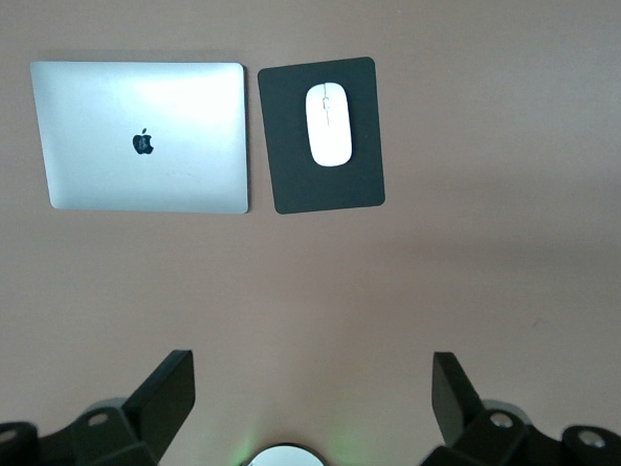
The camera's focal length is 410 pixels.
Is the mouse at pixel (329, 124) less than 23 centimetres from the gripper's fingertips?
No.
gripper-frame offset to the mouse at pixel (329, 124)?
0.3 centimetres left, 15.8 centimetres up, 41.1 centimetres forward.
